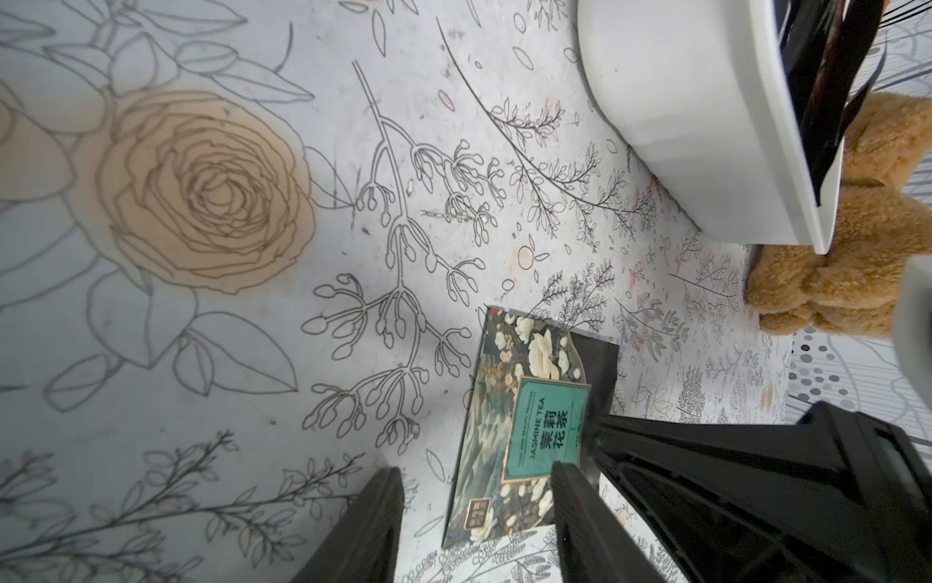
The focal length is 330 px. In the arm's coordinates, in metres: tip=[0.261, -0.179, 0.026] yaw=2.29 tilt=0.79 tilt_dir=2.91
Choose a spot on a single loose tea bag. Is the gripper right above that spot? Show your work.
Single loose tea bag: at (525, 402)
Going straight down, the gripper lands at: (438, 454)
Error right in the picture ≈ 0.042 m
Error up in the picture ≈ 0.007 m
Picture right, in the arm's axes = (cos(yaw), sin(yaw)) = (cos(2.29), sin(2.29)) = (-0.659, 0.752)
Picture up, in the arm's axes = (-sin(yaw), cos(yaw)) = (-0.752, -0.659)
Move = error right × picture right + error up × picture up = 0.042 × (-0.659, 0.752) + 0.007 × (-0.752, -0.659) = (-0.033, 0.027) m
Goal = tip + move = (0.261, -0.179) + (-0.033, 0.027) = (0.228, -0.152) m
Length of the move = √((-0.033)² + 0.027²) = 0.043 m
Lined up (within 0.02 m)? 0.043 ≥ 0.02, so no
